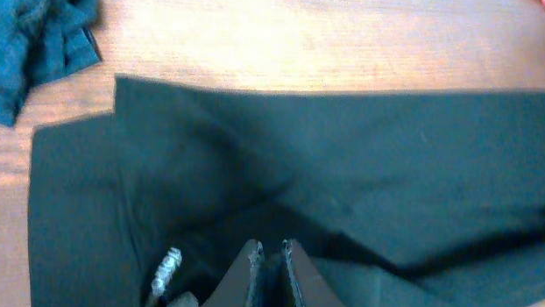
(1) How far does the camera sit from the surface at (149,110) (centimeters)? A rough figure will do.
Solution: 25
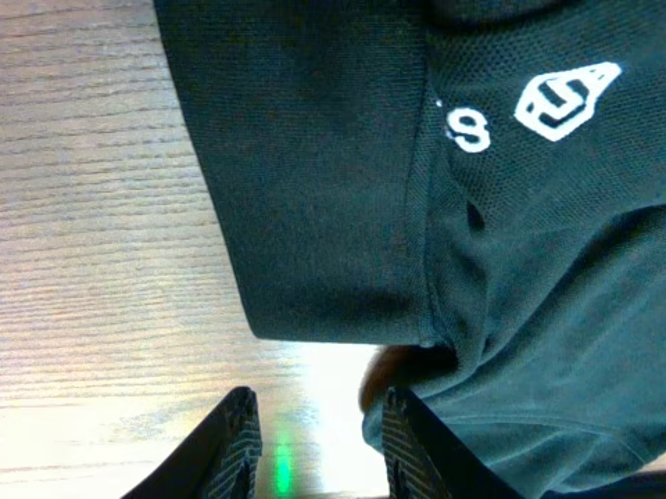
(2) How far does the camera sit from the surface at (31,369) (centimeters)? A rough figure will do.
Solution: 19
